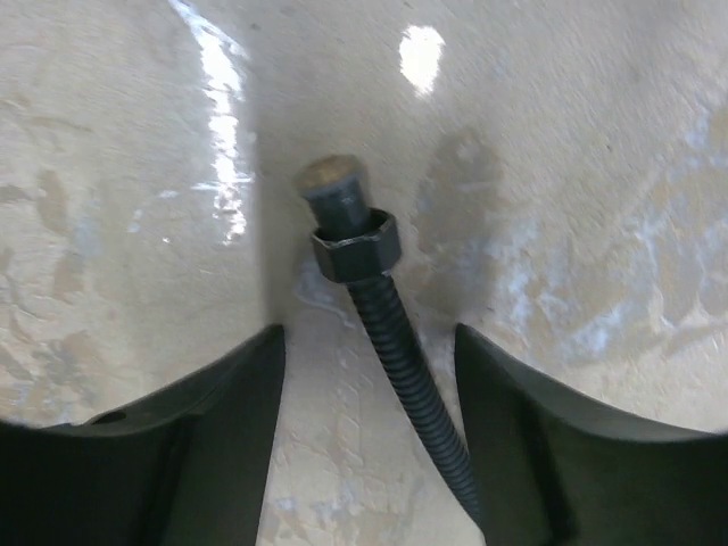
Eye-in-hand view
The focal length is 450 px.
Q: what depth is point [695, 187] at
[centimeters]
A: 13.4 centimeters
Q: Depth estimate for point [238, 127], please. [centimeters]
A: 12.0 centimeters
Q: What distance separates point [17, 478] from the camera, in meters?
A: 0.041 meters
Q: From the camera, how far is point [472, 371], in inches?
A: 4.7 inches
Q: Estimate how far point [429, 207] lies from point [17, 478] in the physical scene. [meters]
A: 0.112 meters
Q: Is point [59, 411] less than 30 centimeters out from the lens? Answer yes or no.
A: Yes
